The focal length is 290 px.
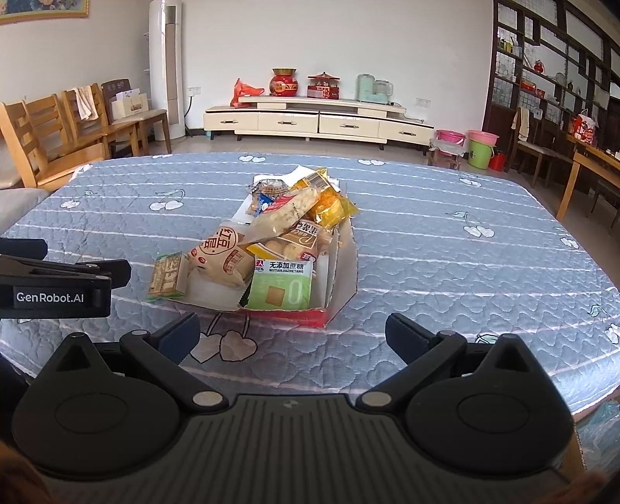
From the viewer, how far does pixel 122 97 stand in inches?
69.86

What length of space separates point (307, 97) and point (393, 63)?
0.943 meters

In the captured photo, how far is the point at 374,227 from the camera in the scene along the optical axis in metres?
0.316

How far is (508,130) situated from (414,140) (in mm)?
1250

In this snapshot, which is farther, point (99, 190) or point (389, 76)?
point (389, 76)

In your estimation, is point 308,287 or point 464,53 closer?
point 308,287

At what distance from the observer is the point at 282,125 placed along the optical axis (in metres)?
2.523

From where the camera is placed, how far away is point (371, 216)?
0.342 meters

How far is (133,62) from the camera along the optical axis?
6.647 feet

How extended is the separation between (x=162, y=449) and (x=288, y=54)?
2.953m

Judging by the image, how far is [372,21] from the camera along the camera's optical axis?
6.787 ft

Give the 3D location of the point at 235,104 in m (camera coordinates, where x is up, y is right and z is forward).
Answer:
(1.389, -0.585, 2.594)

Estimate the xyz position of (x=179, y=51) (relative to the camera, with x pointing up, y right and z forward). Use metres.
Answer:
(1.926, -1.149, 2.237)

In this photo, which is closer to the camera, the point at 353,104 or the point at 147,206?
the point at 147,206

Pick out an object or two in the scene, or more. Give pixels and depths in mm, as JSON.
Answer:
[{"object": "box", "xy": [343, 268], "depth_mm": 186}, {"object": "counter", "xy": [445, 248], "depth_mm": 284}]

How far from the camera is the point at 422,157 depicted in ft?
8.179

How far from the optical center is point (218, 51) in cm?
232.7

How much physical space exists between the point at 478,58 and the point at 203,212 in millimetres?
3297
